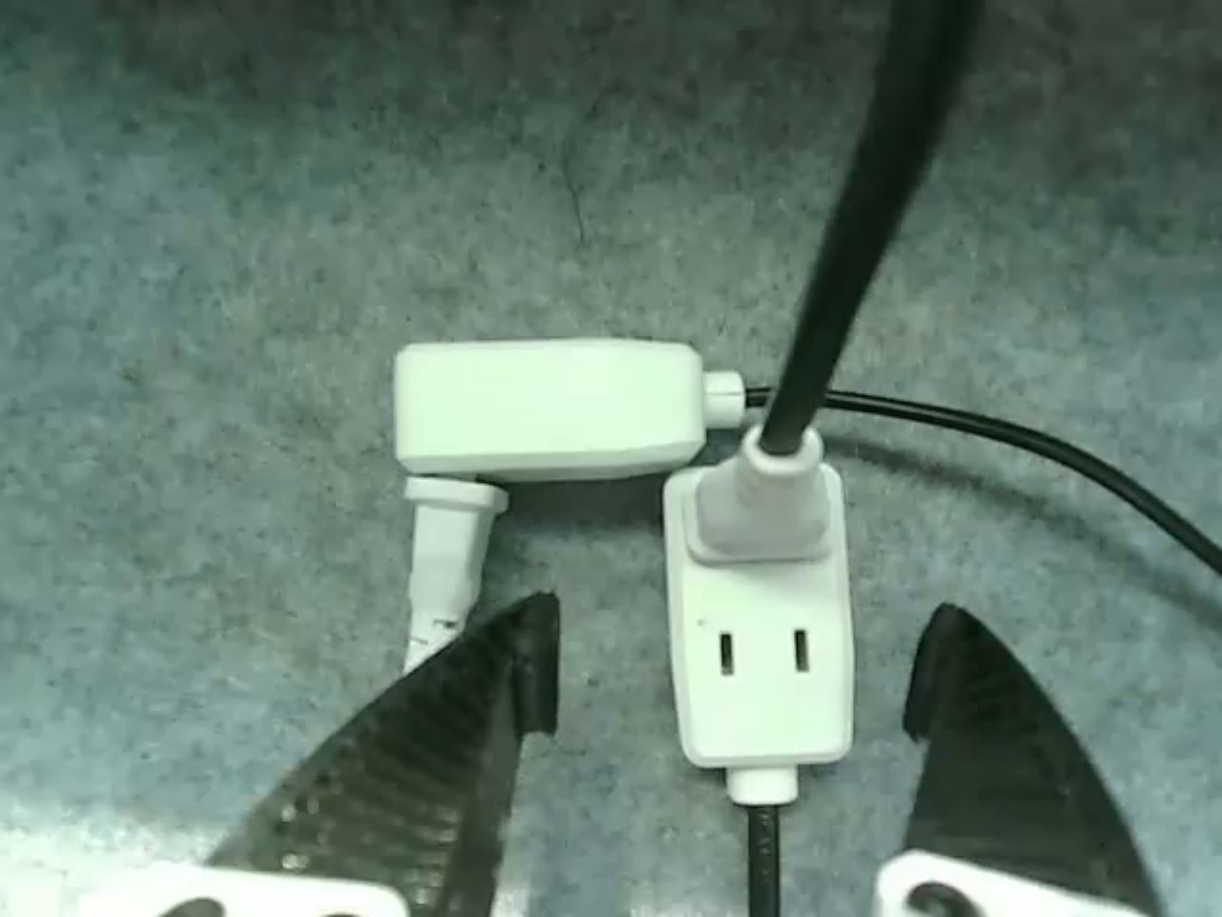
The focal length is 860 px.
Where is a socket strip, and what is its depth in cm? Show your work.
Pixel: (764, 717)
Opposite edges: (668, 625), (849, 614)
Apparent size = sqrt((849 - 668)^2 + (625 - 614)^2) = 181 px
Real size ≈ 2.9 cm
Depth = focal length * real size / apparent size = 860 * 2.9 / 181 = 13.8 cm
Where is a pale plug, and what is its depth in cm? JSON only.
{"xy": [764, 501], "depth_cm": 11.5}
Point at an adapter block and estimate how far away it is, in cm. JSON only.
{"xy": [545, 405], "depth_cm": 12.8}
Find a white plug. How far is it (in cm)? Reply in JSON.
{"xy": [453, 545], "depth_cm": 13.2}
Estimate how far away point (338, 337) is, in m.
0.159
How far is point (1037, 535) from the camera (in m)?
0.155
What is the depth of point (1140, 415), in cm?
15.8
